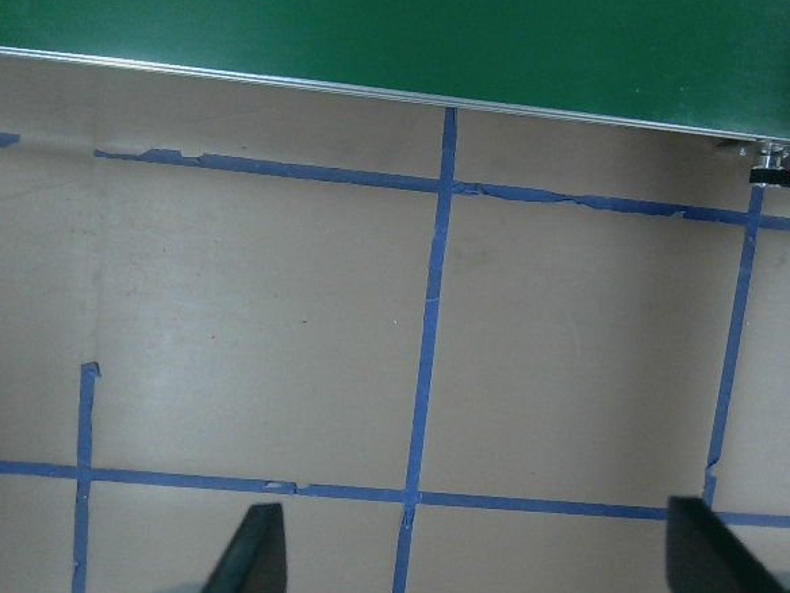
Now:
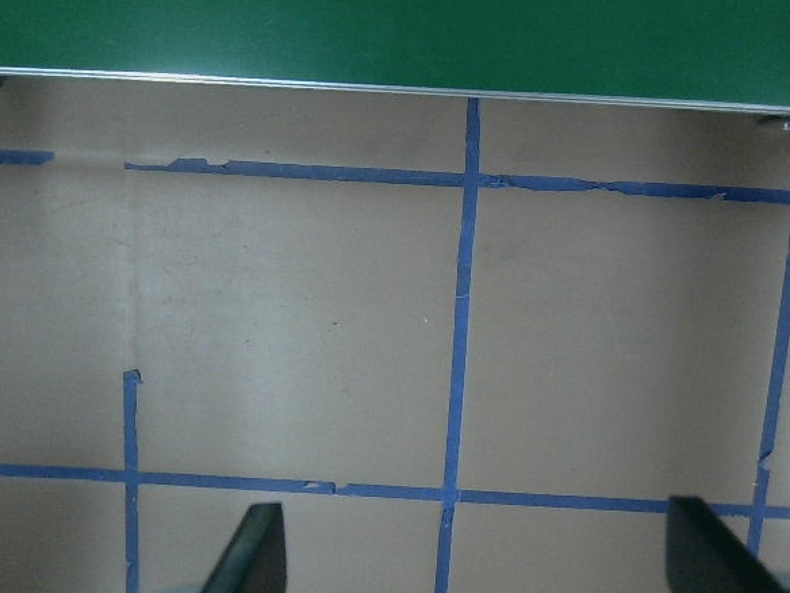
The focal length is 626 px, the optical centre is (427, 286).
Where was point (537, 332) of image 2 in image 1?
[503, 337]
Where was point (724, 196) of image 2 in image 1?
[683, 215]
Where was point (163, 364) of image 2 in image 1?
[123, 358]
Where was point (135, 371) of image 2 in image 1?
[94, 364]
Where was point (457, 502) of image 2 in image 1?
[418, 504]
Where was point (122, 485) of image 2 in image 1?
[73, 482]
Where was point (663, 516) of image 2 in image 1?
[616, 520]
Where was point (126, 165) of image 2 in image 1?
[96, 153]
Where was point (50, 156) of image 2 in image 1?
[16, 139]
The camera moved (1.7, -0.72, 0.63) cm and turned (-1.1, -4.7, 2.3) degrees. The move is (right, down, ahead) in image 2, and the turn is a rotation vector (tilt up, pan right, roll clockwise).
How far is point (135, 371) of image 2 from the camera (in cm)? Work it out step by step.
Same point in image 1: (94, 364)
Lens distortion: small
With the camera's turn undone = (94, 364) rotated by (1.1, 4.7, -2.3) degrees = (161, 361)
Shift in x = 161 − 135 = 26 px
Pixels from centre = 161 − 427 = -266 px
Depth = (focal length × move right − pixels from centre × move ahead) ÷ shift = (626 × 1.7 − (-266) × 0.63) ÷ 26 = (1064.2 − (-167.58)) ÷ 26 = 1231.78 ÷ 26 = 47.4 cm
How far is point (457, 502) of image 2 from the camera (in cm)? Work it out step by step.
Same point in image 1: (418, 504)
Lens distortion: small
With the camera's turn undone = (418, 504) rotated by (1.1, 4.7, -2.3) degrees = (478, 490)
Shift in x = 478 − 457 = 21 px
Pixels from centre = 478 − 427 = 51 px
Depth = (focal length × move right − pixels from centre × move ahead) ÷ shift = (626 × 1.7 − 51 × 0.63) ÷ 21 = (1064.2 − 32.13) ÷ 21 = 1032.07 ÷ 21 = 49.1 cm
